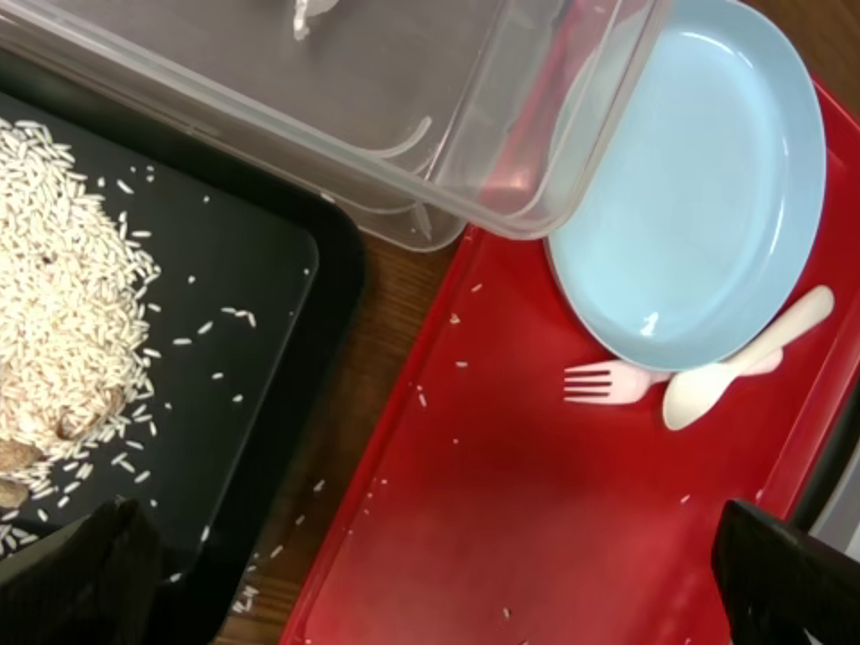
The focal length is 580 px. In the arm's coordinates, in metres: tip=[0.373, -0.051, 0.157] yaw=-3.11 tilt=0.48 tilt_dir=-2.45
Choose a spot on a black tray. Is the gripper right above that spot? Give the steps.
Black tray: pixel (258, 307)
Spot straight below the gripper: (283, 339)
Error right in the picture: about -0.010 m
Error up in the picture: about 0.014 m
Picture right, in the arm's axes = (cos(yaw), sin(yaw)) = (cos(-3.11), sin(-3.11)) = (-1.000, -0.032)
Picture up, in the arm's axes = (-sin(yaw), cos(yaw)) = (0.032, -1.000)
Move = error right * picture right + error up * picture up = -0.010 * (-1.000, -0.032) + 0.014 * (0.032, -1.000) = (0.010, -0.014) m
Goal = tip + move = (0.373, -0.051) + (0.010, -0.014) = (0.383, -0.065) m
Length of the move = sqrt(0.010^2 + (-0.014)^2) = 0.017 m
Lined up (within 0.02 m)? 0.017 < 0.02, so yes
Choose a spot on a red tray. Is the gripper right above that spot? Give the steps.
Red tray: pixel (581, 520)
Spot straight below the gripper: (283, 339)
Error right in the picture: about 0.162 m
Error up in the picture: about -0.116 m
Picture right, in the arm's axes = (cos(yaw), sin(yaw)) = (cos(-3.11), sin(-3.11)) = (-1.000, -0.032)
Picture up, in the arm's axes = (-sin(yaw), cos(yaw)) = (0.032, -1.000)
Move = error right * picture right + error up * picture up = 0.162 * (-1.000, -0.032) + (-0.116) * (0.032, -1.000) = (-0.166, 0.111) m
Goal = tip + move = (0.373, -0.051) + (-0.166, 0.111) = (0.207, 0.060) m
Length of the move = sqrt((-0.166)^2 + 0.111^2) = 0.200 m
Lined up (within 0.02 m)? 0.200 >= 0.02, so no
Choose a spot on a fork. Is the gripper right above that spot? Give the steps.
Fork: pixel (601, 380)
Spot straight below the gripper: (283, 339)
Error right in the picture: about 0.164 m
Error up in the picture: about -0.032 m
Picture right, in the arm's axes = (cos(yaw), sin(yaw)) = (cos(-3.11), sin(-3.11)) = (-1.000, -0.032)
Picture up, in the arm's axes = (-sin(yaw), cos(yaw)) = (0.032, -1.000)
Move = error right * picture right + error up * picture up = 0.164 * (-1.000, -0.032) + (-0.032) * (0.032, -1.000) = (-0.165, 0.027) m
Goal = tip + move = (0.373, -0.051) + (-0.165, 0.027) = (0.208, -0.024) m
Length of the move = sqrt((-0.165)^2 + 0.027^2) = 0.167 m
Lined up (within 0.02 m)? 0.167 >= 0.02, so no
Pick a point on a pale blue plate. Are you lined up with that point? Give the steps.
Pale blue plate: pixel (705, 197)
Spot straight below the gripper: (283, 339)
Error right in the picture: about 0.228 m
Error up in the picture: about 0.065 m
Picture right, in the arm's axes = (cos(yaw), sin(yaw)) = (cos(-3.11), sin(-3.11)) = (-1.000, -0.032)
Picture up, in the arm's axes = (-sin(yaw), cos(yaw)) = (0.032, -1.000)
Move = error right * picture right + error up * picture up = 0.228 * (-1.000, -0.032) + 0.065 * (0.032, -1.000) = (-0.226, -0.072) m
Goal = tip + move = (0.373, -0.051) + (-0.226, -0.072) = (0.147, -0.123) m
Length of the move = sqrt((-0.226)^2 + (-0.072)^2) = 0.237 m
Lined up (within 0.02 m)? 0.237 >= 0.02, so no
